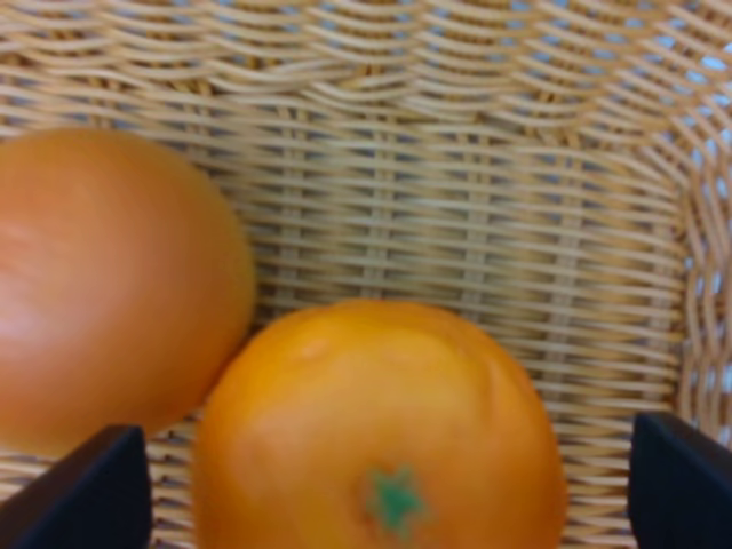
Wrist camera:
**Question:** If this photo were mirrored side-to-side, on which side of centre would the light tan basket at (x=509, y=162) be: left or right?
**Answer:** left

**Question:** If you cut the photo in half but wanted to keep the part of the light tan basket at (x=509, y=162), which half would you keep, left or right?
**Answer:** right

